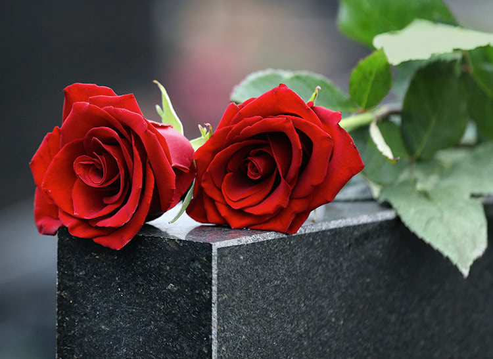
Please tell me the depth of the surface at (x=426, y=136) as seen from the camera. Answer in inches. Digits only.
17.3
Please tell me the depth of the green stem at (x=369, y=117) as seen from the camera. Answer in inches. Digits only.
16.3
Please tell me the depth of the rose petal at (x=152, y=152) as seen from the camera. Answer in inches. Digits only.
11.7
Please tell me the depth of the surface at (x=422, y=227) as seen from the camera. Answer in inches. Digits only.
15.3
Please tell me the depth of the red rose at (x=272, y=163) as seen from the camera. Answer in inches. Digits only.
12.4
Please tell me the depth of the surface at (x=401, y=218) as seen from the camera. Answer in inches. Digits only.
15.6
